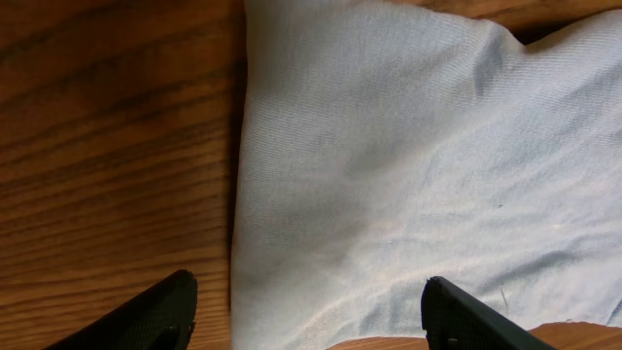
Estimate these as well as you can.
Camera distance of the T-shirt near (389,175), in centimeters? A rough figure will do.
13
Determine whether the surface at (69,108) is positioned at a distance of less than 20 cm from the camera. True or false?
True.
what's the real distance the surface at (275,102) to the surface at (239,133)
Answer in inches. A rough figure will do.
1
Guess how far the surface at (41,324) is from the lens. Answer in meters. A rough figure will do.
0.16
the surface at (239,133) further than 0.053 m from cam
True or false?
True.
